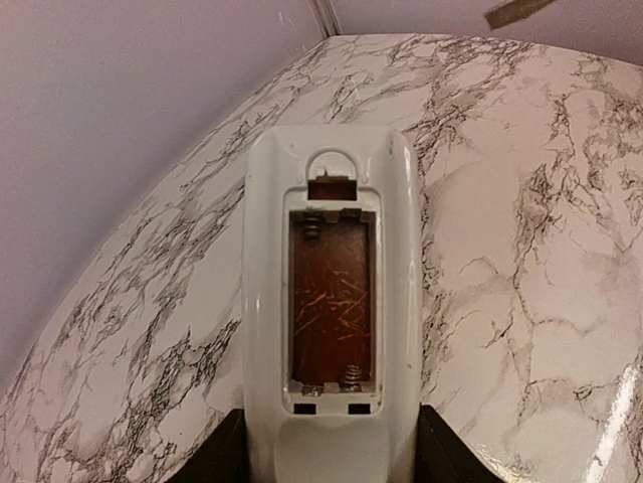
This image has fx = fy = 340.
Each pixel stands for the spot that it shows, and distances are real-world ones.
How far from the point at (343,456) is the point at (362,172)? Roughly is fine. 7 centimeters
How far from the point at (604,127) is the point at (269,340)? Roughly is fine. 39 centimeters
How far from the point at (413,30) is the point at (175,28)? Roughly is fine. 44 centimeters
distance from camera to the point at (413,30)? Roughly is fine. 56 centimeters
